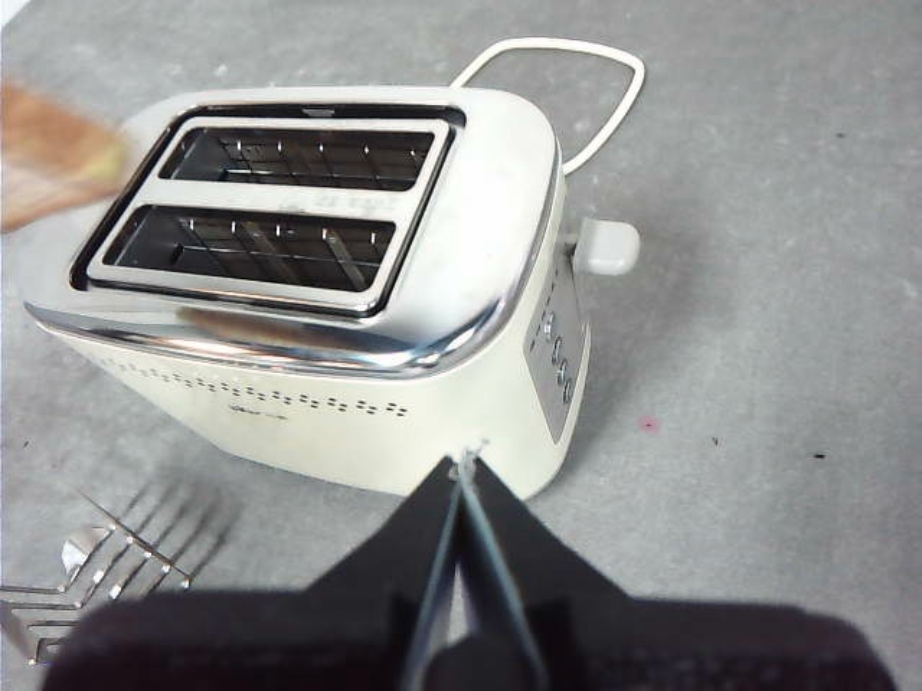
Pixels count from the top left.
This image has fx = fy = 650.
pointing line of jaws within 3 centimetres of the lever at (605,246) nope
Tell me how to nudge the arm so it's aiming right at the bread at (49,164). Use centimeters. 13.0 to the left, 5.1 up
If we only count the gripper's forward direction, how far is the lever at (605,246) from the fingertips (centimeters)? Digits only. 18.8
How far in the gripper's pointing direction does the bread at (49,164) lie beyond the fingertips (centimeters)? Digits only. 9.2
